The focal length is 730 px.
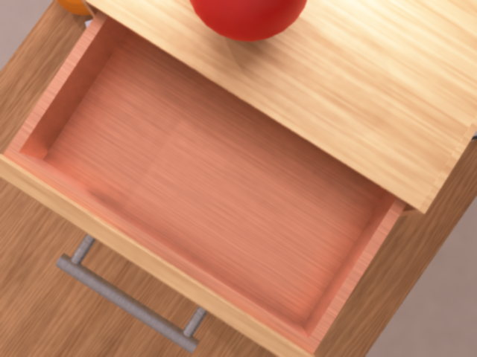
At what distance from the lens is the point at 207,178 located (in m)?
0.555

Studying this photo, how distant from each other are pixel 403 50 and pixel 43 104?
0.246 metres

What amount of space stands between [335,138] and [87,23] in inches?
18.77

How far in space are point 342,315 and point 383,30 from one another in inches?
18.87

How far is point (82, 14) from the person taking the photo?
2.875ft

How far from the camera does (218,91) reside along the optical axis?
0.559 meters

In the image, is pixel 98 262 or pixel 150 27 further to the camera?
pixel 98 262

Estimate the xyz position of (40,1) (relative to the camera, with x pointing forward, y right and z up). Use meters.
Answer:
(1.836, -0.499, 0.446)

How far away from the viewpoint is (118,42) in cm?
55.8

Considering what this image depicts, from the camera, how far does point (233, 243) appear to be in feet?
1.808

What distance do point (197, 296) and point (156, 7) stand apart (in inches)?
7.62

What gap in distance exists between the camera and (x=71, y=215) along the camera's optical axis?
48.2cm

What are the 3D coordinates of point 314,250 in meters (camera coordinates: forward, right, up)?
(0.550, 0.057, -0.054)

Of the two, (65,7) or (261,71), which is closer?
(261,71)

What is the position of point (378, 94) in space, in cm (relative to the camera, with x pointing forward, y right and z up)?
(47.8, 9.2, 5.6)

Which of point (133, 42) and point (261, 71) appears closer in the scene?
point (261, 71)

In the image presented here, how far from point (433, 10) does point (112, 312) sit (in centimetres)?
56.2

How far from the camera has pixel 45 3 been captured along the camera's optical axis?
72.26 inches

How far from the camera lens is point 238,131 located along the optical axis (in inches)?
21.93

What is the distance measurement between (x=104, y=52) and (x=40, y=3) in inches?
55.00

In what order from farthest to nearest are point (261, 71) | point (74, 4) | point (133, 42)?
point (74, 4) → point (133, 42) → point (261, 71)

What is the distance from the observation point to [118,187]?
1.821 ft

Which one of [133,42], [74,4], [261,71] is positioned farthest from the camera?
[74,4]
